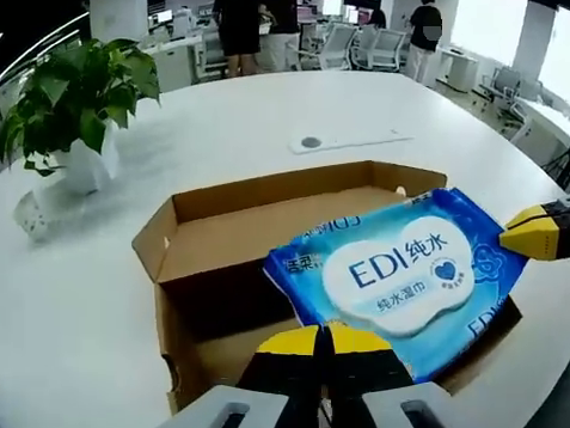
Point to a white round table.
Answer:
(65, 288)

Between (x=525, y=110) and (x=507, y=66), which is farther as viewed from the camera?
(x=507, y=66)

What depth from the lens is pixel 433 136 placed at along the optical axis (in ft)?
1.77

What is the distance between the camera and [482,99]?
3.24 meters

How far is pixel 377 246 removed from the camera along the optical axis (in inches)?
6.32

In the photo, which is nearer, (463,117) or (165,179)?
(165,179)

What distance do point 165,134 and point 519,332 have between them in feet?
2.60

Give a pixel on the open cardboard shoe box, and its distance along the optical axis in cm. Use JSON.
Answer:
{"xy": [212, 276], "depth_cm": 20.1}

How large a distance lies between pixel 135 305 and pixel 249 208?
203 millimetres

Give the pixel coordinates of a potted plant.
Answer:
(72,104)

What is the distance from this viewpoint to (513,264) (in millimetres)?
122

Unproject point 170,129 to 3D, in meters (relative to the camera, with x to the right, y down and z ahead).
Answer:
(-0.303, -0.212, 0.581)

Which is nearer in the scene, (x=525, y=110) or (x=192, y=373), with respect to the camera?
(x=192, y=373)

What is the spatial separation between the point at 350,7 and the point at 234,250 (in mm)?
4148

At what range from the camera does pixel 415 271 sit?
0.467 ft

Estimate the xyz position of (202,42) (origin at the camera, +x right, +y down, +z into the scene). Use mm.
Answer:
(-1043, -1952, 2334)

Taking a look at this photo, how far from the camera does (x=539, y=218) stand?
111 millimetres

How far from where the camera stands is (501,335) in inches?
5.62

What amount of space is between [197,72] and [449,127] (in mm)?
2940

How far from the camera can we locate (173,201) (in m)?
0.32
